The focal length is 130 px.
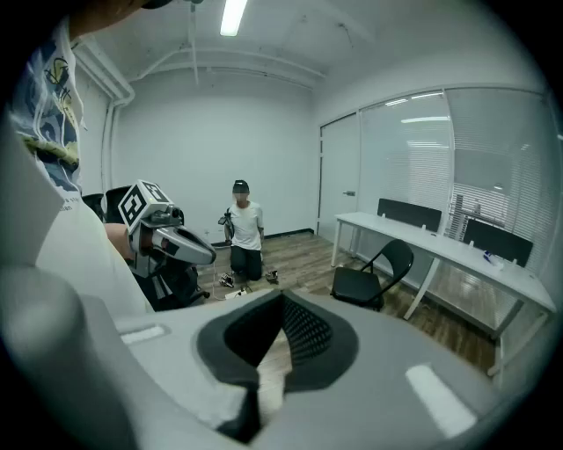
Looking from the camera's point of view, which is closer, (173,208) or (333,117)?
(173,208)

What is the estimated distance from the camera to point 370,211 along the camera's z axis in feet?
5.645

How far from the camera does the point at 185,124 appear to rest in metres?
1.583

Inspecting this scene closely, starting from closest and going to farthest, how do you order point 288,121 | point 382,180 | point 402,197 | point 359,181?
point 402,197 → point 382,180 → point 359,181 → point 288,121

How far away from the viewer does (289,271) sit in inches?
68.74

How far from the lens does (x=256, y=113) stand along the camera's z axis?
199.5 cm

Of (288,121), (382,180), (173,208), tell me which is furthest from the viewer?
(288,121)

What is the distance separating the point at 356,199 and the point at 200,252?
7.252 ft

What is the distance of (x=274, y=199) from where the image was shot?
8.377 ft

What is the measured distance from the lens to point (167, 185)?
171.0 centimetres

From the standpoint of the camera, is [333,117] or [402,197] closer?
[402,197]

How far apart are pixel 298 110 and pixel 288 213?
2.239m

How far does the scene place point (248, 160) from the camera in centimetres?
217.4

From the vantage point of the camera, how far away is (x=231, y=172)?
211.7cm

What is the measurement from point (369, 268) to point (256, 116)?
3191mm

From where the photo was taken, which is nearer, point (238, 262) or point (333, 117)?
point (238, 262)

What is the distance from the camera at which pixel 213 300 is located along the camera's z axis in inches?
46.63

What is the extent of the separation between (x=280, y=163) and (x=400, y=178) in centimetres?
198.8

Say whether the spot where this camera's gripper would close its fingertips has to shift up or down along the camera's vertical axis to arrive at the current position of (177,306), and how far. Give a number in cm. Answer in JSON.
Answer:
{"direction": "down", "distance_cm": 49.2}

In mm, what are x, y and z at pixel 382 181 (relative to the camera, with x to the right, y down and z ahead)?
(1330, -587, 1495)

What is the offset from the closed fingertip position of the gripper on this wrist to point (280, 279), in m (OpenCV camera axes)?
(-0.034, 0.629, 1.461)

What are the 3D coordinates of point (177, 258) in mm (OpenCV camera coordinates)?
(-170, 54, 175)

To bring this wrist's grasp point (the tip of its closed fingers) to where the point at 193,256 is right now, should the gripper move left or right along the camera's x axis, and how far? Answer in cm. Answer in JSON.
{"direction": "left", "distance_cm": 13.6}

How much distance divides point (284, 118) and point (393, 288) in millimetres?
3339

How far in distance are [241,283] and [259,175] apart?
1821 millimetres

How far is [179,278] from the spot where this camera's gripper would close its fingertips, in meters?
1.010

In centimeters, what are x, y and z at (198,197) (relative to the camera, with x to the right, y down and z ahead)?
(-143.9, -46.9, 199.2)
